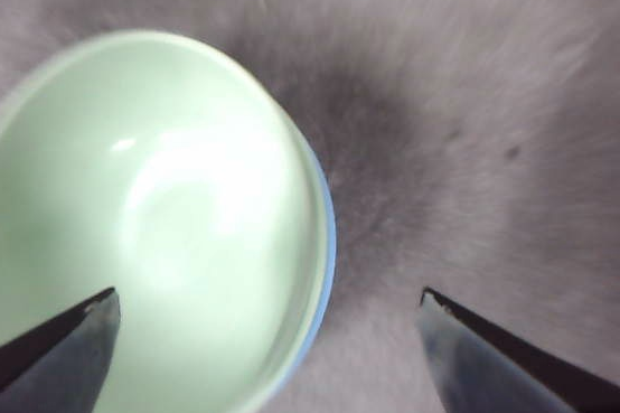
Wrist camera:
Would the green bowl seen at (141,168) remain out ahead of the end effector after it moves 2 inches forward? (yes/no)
Yes

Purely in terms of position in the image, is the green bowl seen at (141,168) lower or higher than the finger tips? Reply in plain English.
The green bowl seen at (141,168) is higher in the image.

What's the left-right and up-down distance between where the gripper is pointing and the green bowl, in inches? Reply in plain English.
You'd go 2.4 inches to the left and 0.1 inches up.

